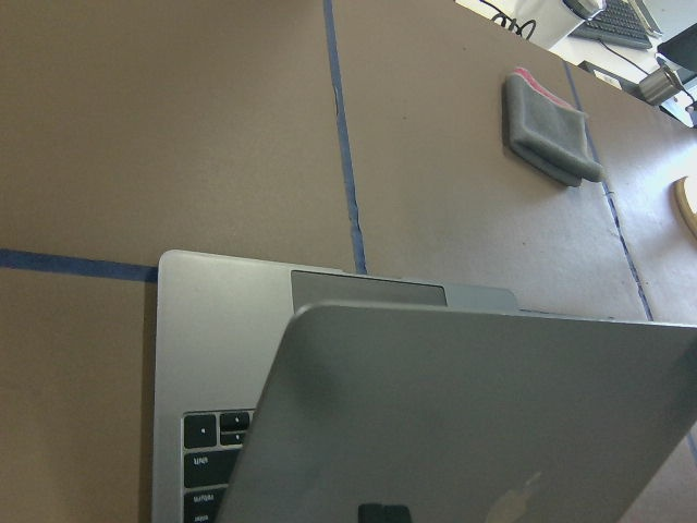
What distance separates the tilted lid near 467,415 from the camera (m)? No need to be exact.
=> Around 0.20 meters
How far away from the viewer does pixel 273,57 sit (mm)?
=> Around 418 millimeters
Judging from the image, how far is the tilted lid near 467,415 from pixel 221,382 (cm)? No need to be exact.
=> Around 15 centimeters
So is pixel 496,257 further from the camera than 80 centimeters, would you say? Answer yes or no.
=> No
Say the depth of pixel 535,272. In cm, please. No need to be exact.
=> Around 50 centimeters
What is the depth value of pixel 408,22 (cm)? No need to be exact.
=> Around 55 centimeters
